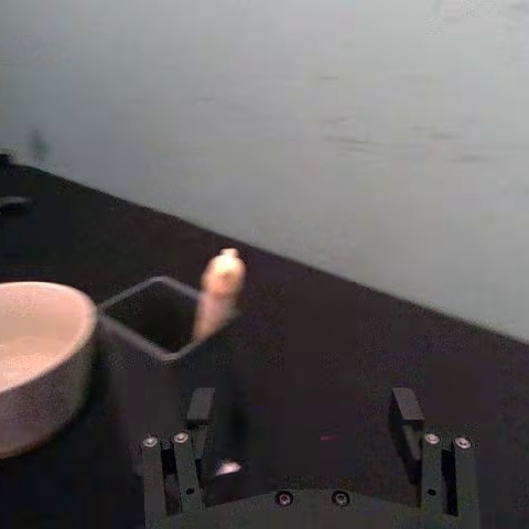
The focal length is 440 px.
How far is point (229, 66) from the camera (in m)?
0.509
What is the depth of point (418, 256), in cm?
46.7
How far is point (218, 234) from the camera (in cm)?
60.5
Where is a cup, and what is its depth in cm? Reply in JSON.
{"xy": [49, 388], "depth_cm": 27.6}
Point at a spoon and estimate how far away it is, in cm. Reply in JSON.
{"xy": [220, 289], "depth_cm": 21.2}
